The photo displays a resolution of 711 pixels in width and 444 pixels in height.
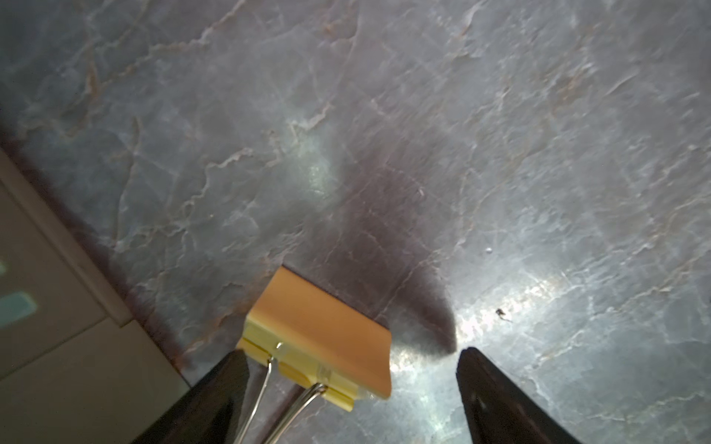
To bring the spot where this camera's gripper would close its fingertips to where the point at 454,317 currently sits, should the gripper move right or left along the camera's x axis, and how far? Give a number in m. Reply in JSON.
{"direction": "right", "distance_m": 0.041}

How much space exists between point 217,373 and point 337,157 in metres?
0.078

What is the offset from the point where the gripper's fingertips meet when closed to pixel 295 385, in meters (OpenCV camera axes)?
(-0.024, 0.015, 0.009)

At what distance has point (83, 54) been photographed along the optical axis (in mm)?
84

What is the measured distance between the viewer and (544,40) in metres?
0.084

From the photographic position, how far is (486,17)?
0.083 meters

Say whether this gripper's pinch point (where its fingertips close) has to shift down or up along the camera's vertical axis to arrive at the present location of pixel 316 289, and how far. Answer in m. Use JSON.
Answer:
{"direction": "up", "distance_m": 0.025}

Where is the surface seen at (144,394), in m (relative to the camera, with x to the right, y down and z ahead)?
(-0.074, 0.058, 0.088)

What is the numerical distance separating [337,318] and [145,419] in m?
0.072

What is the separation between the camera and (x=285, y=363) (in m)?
0.094

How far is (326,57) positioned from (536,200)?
0.090 metres

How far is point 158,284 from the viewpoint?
0.320 feet

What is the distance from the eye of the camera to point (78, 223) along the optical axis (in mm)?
93

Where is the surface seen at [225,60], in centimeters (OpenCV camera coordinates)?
(-4.3, -5.1, 8.5)

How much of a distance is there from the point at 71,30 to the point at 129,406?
119mm

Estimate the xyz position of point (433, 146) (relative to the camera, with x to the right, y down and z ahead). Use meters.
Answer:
(0.029, -0.025, 0.090)

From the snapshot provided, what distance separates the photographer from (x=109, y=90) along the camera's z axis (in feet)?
0.283

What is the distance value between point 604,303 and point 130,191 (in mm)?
187

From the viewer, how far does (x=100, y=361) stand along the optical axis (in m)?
0.083

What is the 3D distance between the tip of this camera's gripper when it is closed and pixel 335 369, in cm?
1.3

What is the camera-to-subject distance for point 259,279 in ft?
0.319

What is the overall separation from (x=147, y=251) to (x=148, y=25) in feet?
0.243
